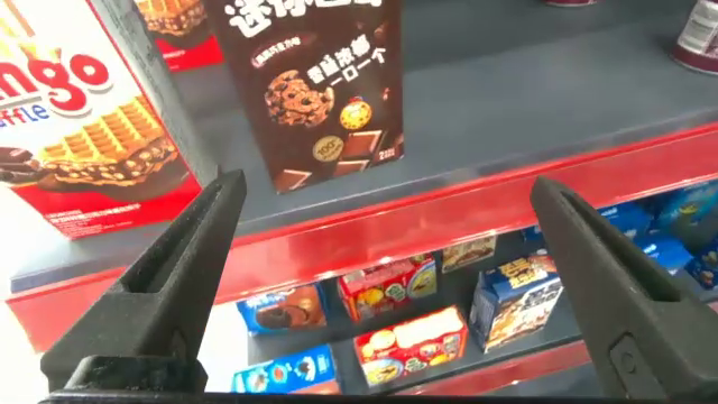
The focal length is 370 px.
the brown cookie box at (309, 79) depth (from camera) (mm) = 174
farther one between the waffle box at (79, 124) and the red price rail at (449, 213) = red price rail
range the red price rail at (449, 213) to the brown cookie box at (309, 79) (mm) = 113
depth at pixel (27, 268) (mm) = 211
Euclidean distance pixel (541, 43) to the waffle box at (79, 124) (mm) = 341
